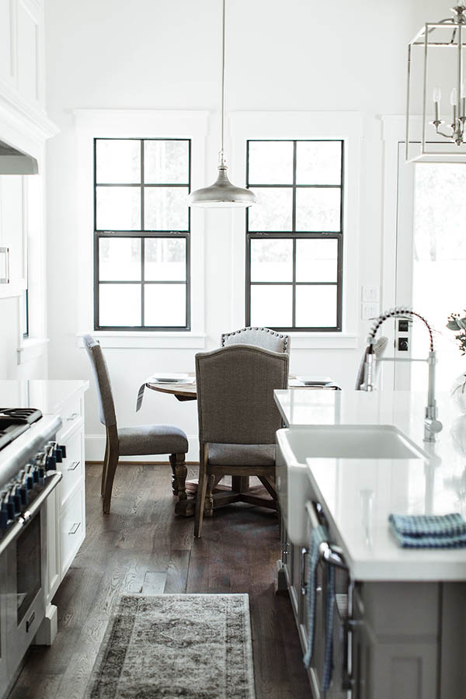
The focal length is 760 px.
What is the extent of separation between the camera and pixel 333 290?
5867 millimetres

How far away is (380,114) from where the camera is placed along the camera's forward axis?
18.6 feet

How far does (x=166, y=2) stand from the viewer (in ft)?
18.5

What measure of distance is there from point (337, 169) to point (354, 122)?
362mm

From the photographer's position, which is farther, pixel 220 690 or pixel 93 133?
pixel 93 133

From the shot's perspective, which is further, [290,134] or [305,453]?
[290,134]

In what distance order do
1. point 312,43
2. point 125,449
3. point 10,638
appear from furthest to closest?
point 312,43 → point 125,449 → point 10,638

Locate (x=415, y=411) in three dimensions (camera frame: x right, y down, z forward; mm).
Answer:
(690, 233, 2873)

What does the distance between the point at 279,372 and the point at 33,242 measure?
2.50 meters

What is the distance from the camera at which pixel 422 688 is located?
1.49m

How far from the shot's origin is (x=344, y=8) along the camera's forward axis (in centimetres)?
561

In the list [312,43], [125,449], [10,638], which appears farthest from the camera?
[312,43]

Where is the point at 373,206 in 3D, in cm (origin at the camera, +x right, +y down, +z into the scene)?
(106, -108, 572)

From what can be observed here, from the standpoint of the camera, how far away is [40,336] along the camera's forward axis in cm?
557

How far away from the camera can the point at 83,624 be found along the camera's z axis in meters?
2.99

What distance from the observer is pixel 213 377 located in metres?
3.94

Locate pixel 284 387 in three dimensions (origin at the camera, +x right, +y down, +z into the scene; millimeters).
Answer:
(266, 198, 3924)

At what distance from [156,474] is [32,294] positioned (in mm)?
1581

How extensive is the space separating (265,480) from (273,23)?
339cm

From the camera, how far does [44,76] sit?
18.3 ft

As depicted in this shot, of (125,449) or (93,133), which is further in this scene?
(93,133)

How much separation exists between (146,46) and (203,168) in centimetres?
99

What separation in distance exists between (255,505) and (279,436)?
2234 millimetres
